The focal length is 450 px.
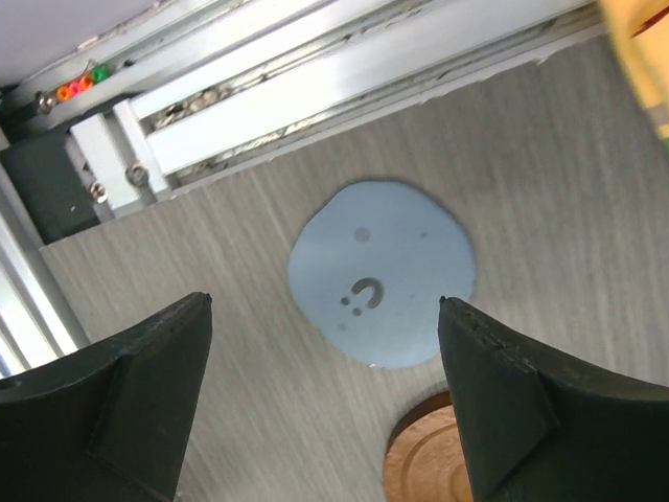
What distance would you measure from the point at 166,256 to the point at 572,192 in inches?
7.32

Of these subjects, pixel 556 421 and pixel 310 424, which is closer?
pixel 556 421

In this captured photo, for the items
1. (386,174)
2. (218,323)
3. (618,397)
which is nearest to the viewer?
(618,397)

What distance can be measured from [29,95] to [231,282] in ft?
0.58

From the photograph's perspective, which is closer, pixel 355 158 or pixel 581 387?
pixel 581 387

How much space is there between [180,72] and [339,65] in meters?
0.10

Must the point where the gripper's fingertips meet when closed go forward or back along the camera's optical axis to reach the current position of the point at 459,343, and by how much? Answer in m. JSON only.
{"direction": "back", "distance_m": 0.024}

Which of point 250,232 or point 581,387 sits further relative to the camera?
point 250,232

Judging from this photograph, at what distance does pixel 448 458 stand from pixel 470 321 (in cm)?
13.3

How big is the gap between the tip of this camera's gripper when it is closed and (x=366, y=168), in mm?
69

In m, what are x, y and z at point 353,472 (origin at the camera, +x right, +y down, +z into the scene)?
(0.011, 0.122, 0.248)

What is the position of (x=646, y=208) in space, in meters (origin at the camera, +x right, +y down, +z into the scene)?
(0.120, -0.016, 0.173)

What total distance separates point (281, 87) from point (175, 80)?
0.180ft

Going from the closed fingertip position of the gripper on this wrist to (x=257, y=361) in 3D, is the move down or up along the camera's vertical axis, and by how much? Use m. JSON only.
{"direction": "down", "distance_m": 0.039}

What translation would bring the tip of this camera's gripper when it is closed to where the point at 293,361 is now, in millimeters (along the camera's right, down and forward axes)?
(-18, 38, 82)

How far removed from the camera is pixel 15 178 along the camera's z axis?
25.1cm

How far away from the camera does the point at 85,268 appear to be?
0.24m

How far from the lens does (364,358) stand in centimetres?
22.0

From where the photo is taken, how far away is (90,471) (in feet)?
0.25

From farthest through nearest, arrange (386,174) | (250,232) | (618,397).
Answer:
1. (250,232)
2. (386,174)
3. (618,397)

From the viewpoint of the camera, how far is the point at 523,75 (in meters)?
0.17

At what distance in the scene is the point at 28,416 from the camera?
0.195 ft

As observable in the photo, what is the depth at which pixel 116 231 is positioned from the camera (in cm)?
22.7

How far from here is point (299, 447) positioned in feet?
0.82

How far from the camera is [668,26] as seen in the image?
0.475 feet

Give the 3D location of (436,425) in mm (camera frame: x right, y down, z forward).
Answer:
(48, 82, 213)

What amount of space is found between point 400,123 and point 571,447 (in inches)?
5.49
